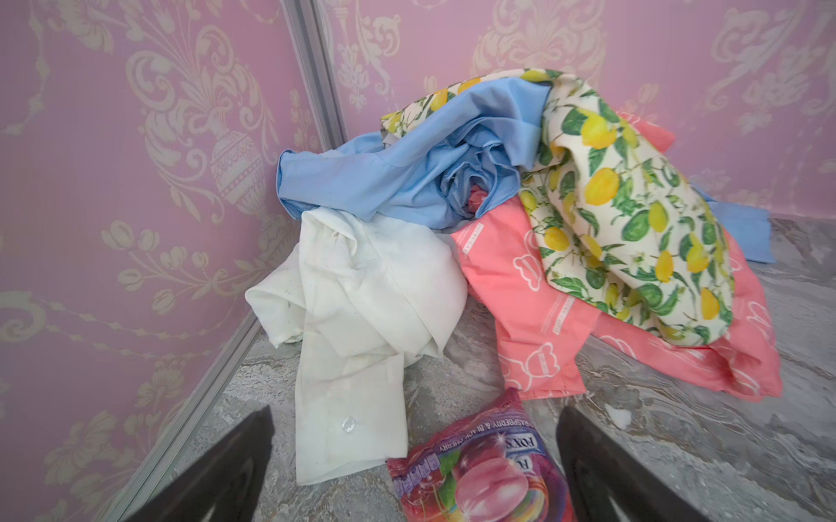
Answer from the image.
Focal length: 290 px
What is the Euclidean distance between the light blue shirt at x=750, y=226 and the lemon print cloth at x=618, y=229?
Approx. 13.4 in

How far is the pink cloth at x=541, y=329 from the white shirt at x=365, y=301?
Approx. 6.5 in

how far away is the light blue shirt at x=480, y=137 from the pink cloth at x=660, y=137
Approx. 11.9 in

